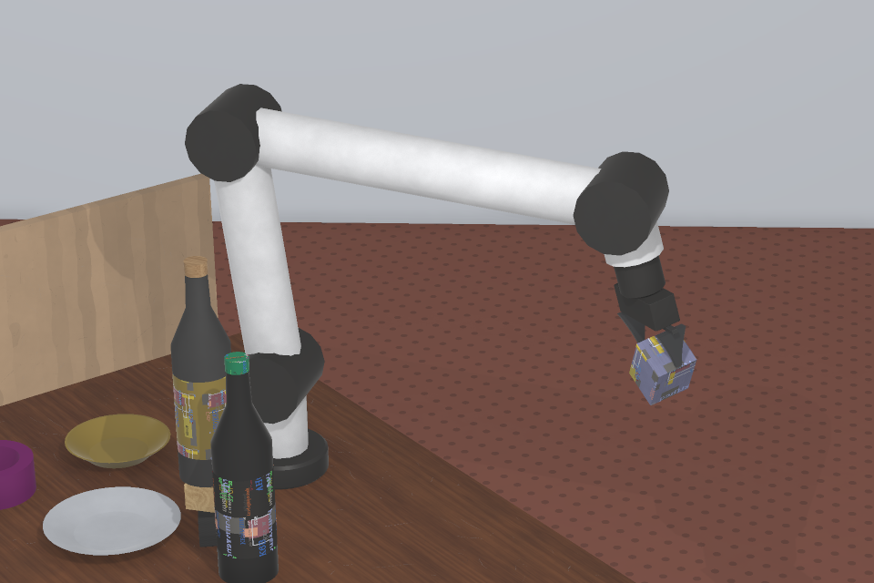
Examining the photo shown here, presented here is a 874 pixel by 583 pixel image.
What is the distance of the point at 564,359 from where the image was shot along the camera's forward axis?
5099 mm

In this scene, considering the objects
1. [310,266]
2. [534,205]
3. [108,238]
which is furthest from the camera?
[310,266]

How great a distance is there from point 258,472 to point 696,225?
2.93 m

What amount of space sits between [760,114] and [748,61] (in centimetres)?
13.3

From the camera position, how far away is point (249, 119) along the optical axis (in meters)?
3.07

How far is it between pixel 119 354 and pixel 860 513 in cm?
152.2

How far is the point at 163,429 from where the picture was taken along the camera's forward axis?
11.068ft

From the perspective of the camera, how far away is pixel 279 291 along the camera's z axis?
317.6 centimetres

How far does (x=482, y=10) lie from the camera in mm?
5564

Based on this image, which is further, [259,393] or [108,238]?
[108,238]

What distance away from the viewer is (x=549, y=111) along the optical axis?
18.551 ft

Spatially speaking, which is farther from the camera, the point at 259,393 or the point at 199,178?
the point at 199,178

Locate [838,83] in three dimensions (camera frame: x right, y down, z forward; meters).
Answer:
(0.927, -0.481, 5.578)

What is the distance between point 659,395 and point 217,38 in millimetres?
2776

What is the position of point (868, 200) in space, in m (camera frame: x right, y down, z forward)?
(1.017, -0.214, 5.692)

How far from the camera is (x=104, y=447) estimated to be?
3.37m

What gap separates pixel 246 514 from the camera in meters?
2.98
